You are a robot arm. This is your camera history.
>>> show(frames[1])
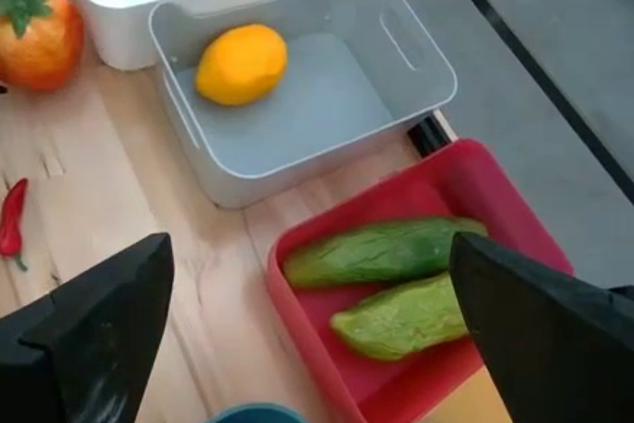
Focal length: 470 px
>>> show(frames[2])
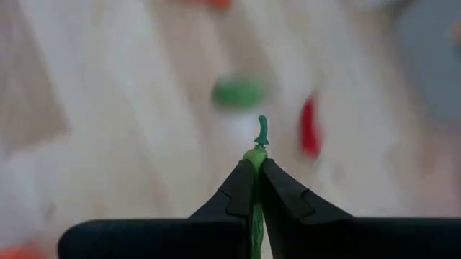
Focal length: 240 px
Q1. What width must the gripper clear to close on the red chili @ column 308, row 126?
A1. 1.8cm

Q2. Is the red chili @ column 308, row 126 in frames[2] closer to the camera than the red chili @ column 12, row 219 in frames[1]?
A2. yes

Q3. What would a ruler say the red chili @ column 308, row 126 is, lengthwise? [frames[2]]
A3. 5.2cm

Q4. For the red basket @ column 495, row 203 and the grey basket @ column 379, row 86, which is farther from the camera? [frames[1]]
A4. the grey basket

